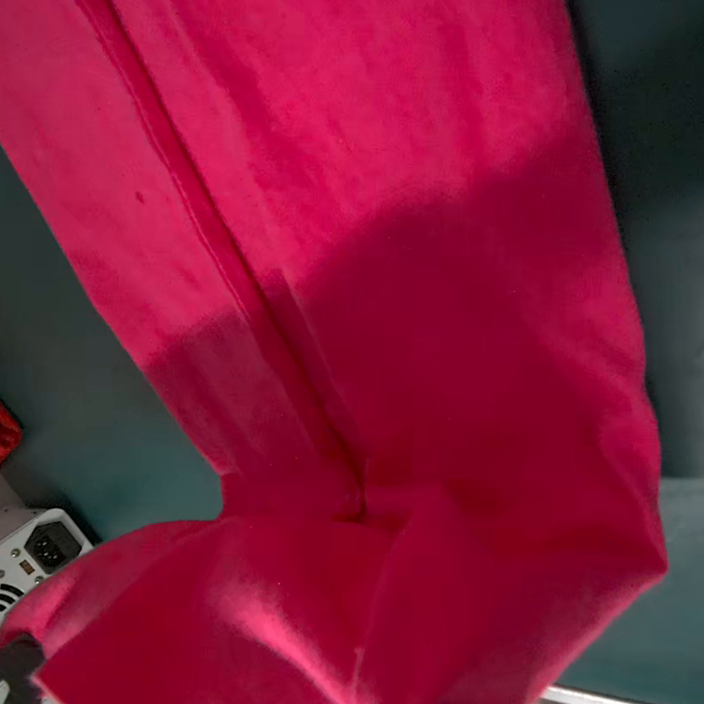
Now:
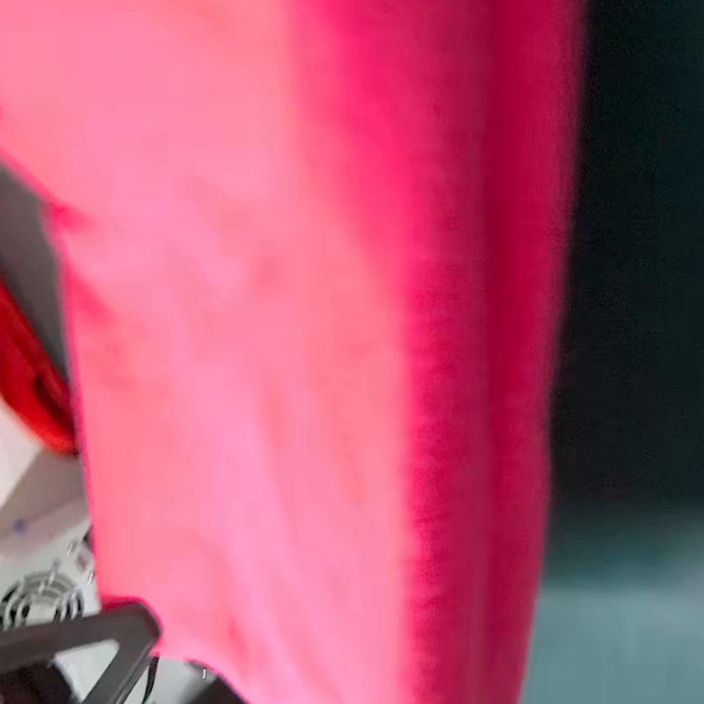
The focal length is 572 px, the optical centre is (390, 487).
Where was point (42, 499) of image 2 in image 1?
out of view
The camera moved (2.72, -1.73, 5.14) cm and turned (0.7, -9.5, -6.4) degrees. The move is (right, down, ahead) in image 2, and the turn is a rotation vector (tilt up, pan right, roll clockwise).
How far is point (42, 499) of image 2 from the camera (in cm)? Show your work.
Match in image 1: out of view, so can't triangulate
Depth by eye: about 60.9 cm
